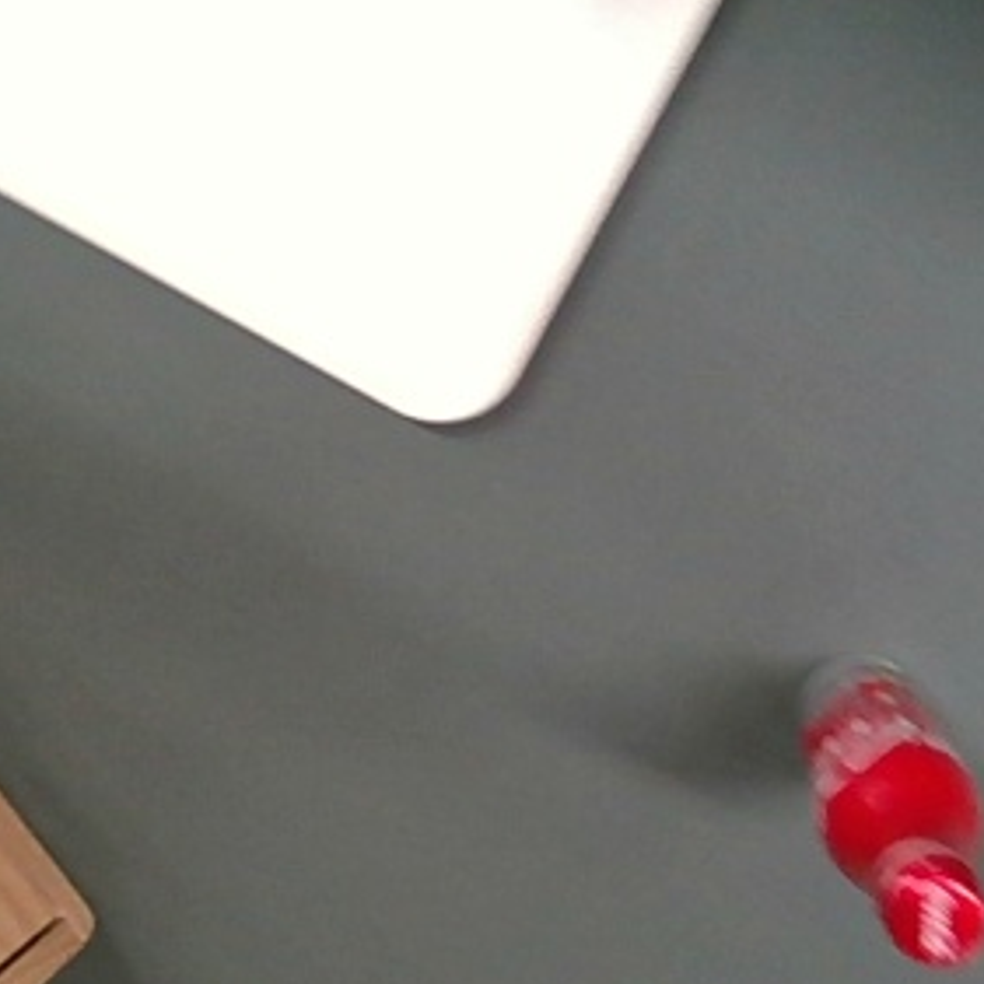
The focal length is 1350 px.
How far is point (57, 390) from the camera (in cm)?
56.4
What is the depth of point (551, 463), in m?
0.54
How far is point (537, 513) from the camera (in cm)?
54.6
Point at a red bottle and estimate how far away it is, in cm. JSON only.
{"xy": [894, 786], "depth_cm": 42.2}
